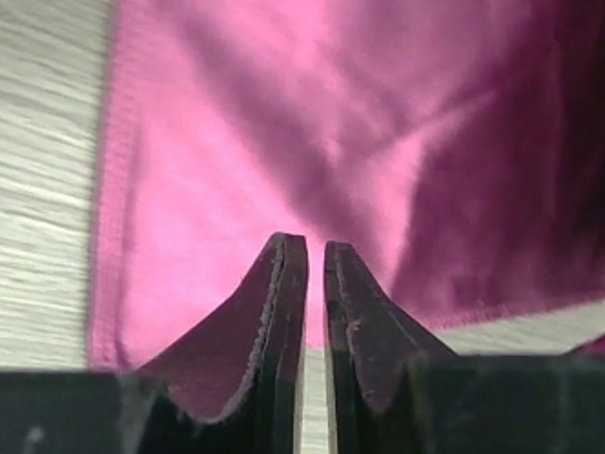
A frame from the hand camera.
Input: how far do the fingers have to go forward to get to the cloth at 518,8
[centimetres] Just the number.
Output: 11.3
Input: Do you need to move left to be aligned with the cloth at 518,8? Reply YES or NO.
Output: NO
